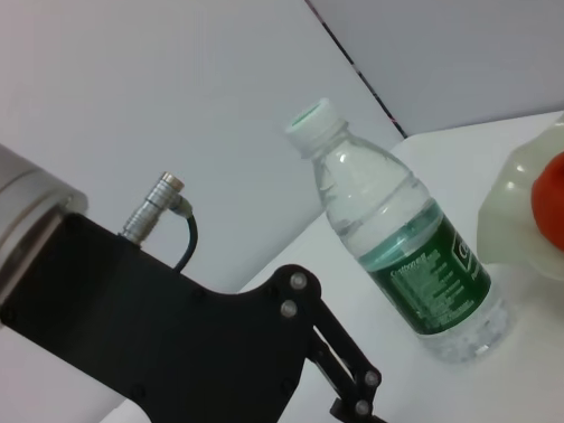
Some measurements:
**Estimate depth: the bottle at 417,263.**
38.4 centimetres

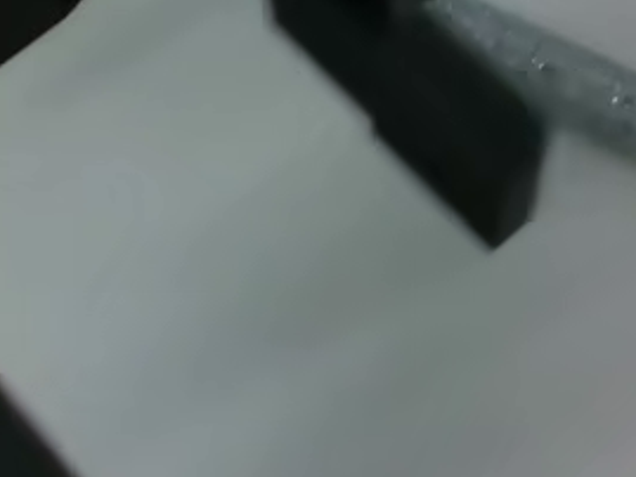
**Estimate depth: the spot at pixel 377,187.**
29.8 centimetres

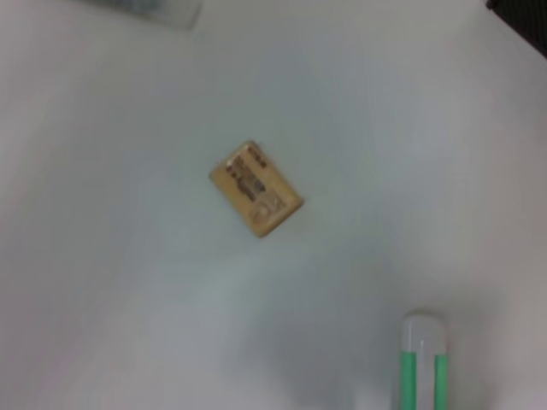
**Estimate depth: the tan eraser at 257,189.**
19.7 centimetres

